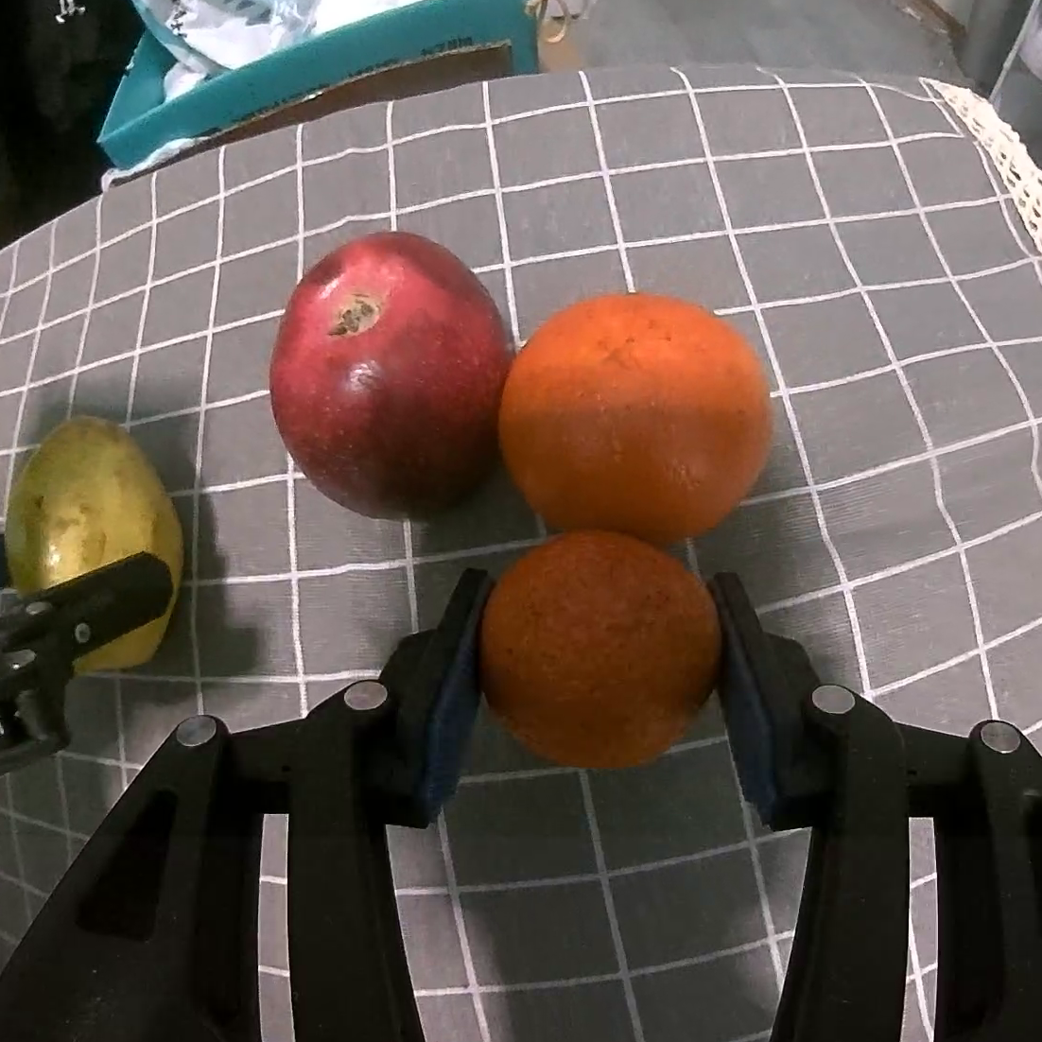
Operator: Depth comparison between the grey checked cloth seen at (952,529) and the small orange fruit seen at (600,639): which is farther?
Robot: grey checked cloth
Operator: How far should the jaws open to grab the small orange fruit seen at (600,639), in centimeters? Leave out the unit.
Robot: 4.0
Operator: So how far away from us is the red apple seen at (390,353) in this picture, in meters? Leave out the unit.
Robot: 0.126
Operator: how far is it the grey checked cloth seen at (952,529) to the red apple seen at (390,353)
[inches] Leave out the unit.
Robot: 6.5
